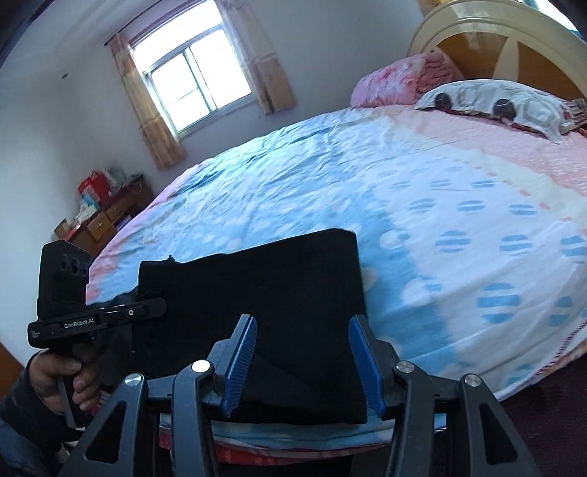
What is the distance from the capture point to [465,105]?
1.675ft

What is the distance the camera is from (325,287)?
6.50 inches

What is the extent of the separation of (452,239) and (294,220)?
231 millimetres

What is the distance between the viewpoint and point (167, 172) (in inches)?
90.90

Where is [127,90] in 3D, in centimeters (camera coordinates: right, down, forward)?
(-172.6, -159.7, 169.5)

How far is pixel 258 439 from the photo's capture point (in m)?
0.134

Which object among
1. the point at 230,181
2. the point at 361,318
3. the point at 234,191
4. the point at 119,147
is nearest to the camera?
the point at 361,318

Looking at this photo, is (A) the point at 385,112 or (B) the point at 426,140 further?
(A) the point at 385,112

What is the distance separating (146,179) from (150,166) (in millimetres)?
168

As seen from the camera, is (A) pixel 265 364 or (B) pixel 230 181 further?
(B) pixel 230 181

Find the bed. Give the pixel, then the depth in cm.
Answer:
(434, 193), 24.0 cm

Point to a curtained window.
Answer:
(193,84)

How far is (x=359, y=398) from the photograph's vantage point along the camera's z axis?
0.109 m

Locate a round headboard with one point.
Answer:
(504,41)

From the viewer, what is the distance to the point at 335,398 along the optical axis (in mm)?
113

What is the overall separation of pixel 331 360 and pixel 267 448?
0.094 meters

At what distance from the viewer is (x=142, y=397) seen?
52mm

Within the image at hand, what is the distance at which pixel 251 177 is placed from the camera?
26.16 inches

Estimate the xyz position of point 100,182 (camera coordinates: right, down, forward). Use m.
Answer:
(-2.093, -0.659, 1.928)

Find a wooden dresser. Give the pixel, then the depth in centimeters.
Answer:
[104, 220], 163.7 centimeters

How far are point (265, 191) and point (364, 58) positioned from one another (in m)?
2.123
